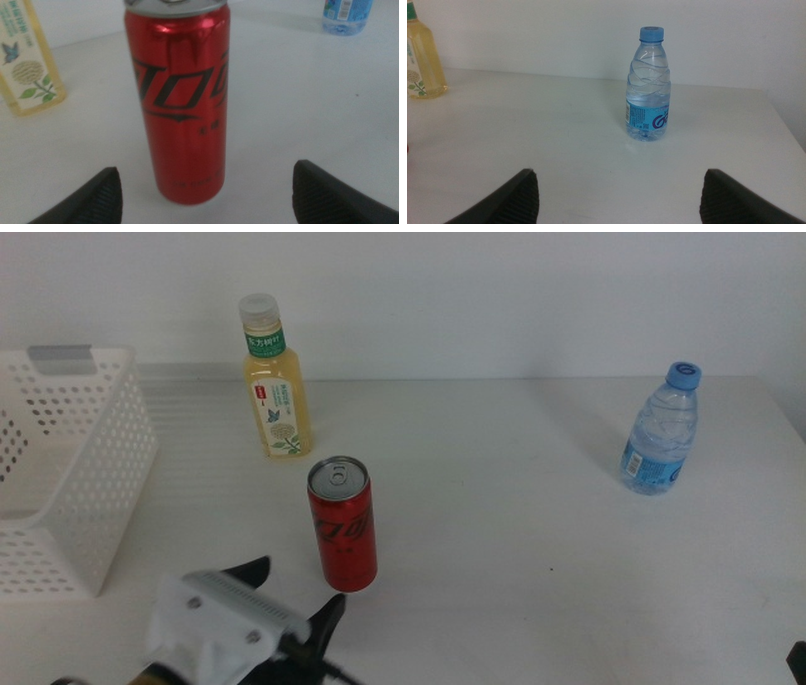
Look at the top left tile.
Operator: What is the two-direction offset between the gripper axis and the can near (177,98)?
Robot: left 1.6 centimetres / up 2.3 centimetres
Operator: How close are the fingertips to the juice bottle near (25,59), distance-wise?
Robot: approx. 26.1 centimetres
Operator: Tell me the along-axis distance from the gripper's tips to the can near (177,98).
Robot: approx. 4.6 centimetres
